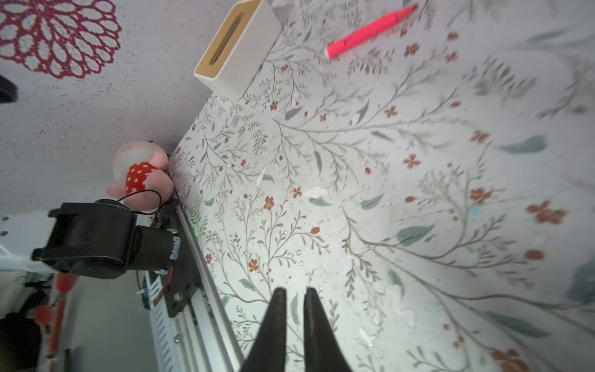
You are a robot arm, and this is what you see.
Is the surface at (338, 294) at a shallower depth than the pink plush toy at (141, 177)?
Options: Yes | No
Yes
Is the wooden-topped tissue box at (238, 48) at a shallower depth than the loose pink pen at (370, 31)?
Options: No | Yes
No
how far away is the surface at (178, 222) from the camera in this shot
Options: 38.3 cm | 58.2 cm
38.3 cm
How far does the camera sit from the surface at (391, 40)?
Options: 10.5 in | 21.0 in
10.5 in
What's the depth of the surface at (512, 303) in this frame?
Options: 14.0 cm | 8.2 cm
14.0 cm
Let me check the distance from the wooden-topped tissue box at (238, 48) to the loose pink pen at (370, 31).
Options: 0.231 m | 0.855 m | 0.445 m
0.231 m
